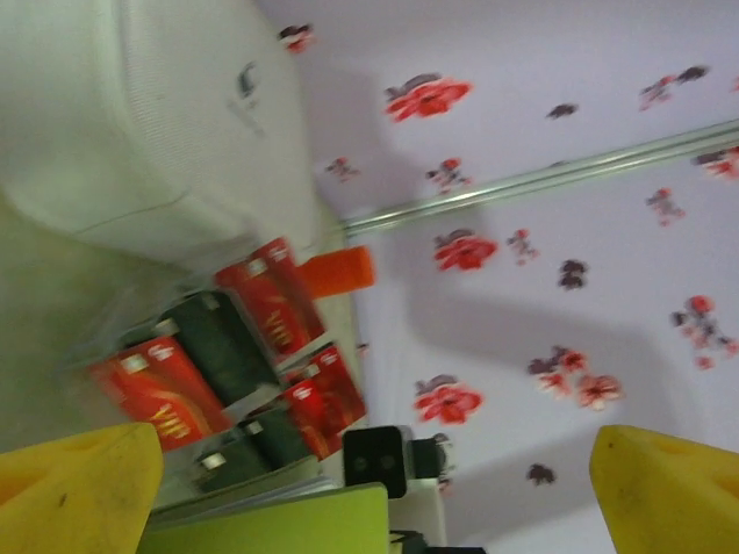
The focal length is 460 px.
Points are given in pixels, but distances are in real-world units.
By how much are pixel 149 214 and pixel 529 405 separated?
676mm

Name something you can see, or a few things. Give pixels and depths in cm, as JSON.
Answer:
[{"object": "cards", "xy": [267, 309], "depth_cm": 32.5}]

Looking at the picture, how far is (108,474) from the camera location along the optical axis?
7.8cm

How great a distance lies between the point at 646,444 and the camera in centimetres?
7.9

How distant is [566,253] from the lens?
31.81 inches

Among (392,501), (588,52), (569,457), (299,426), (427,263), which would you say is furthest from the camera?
(427,263)

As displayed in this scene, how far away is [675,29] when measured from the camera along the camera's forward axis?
0.57 meters

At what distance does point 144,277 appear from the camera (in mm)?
334

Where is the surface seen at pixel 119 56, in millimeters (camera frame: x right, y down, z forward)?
(-123, -109, 223)

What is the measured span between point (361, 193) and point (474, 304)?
11.33 inches

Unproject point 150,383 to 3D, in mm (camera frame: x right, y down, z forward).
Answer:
(-134, 65, 278)

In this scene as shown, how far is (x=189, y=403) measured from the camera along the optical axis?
0.956ft

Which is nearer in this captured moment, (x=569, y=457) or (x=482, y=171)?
(x=569, y=457)

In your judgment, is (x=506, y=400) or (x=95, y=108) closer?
(x=95, y=108)

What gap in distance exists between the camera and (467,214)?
87.9 cm

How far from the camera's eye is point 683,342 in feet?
2.36

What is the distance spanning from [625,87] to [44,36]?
70.6 cm

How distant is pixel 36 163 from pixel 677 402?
83.6cm
